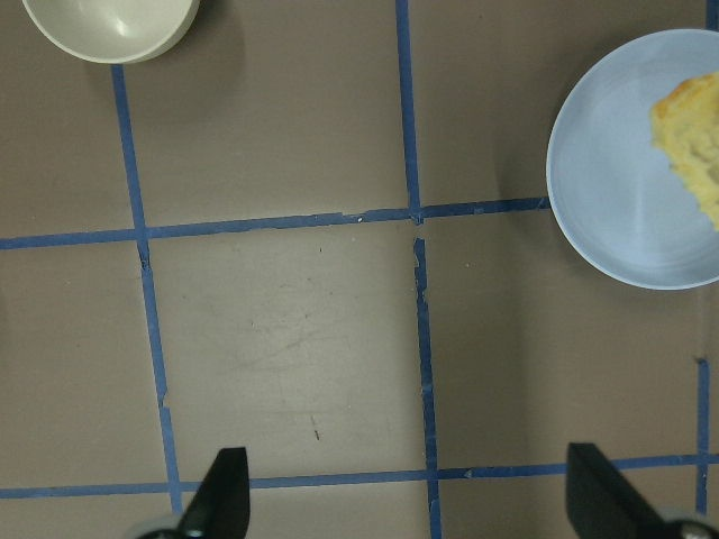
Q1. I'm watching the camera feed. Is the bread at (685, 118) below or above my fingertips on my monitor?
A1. In the shot, the bread at (685, 118) is above the fingertips.

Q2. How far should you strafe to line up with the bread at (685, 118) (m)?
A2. Best guess: 0.224 metres to the right.

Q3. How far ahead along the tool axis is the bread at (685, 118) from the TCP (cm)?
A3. I'd say 24.3 centimetres.

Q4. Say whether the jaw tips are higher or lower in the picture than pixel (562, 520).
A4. The jaw tips are higher in the picture.

